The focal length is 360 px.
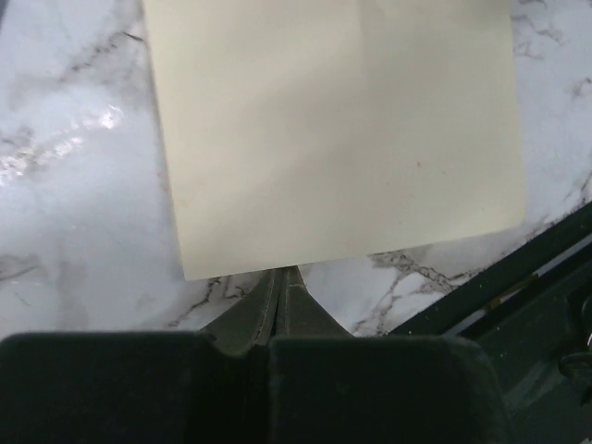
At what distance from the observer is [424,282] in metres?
0.176

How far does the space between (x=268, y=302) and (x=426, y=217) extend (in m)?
0.095

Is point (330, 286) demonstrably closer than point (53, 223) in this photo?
No

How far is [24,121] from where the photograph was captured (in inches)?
4.59

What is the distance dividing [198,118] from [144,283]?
2.58 inches

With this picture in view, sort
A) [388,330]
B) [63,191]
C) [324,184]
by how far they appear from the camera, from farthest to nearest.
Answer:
[388,330] > [324,184] > [63,191]

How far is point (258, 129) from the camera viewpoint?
13.8 cm

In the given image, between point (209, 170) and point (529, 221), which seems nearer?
point (209, 170)

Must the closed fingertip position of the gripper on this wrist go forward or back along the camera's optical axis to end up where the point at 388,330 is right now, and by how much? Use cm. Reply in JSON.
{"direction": "forward", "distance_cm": 2.7}

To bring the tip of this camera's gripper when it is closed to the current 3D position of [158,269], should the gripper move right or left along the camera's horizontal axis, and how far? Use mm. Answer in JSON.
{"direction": "left", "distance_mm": 47}

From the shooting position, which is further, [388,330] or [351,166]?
[388,330]

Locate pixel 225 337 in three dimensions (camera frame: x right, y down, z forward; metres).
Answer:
(-0.015, 0.023, 0.076)

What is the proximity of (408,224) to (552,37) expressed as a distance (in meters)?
0.112

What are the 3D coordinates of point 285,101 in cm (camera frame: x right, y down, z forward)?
(-0.5, -4.8, 13.9)

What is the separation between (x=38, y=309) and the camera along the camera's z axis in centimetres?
13.0

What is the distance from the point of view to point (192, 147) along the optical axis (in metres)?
0.132

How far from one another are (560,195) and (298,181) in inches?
5.75

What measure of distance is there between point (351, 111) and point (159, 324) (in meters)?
0.115

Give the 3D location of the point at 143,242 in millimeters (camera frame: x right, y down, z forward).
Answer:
(-58, 6, 135)

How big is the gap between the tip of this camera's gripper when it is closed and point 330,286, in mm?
26

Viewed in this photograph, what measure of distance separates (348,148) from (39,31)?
11.2cm

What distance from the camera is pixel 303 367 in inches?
1.25

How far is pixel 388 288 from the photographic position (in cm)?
17.1

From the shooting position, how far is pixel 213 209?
0.455ft

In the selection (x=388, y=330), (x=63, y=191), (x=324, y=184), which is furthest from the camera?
(x=388, y=330)

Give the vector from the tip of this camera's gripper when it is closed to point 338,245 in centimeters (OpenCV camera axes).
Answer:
(2.3, -1.1, 0.6)

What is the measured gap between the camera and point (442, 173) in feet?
0.528
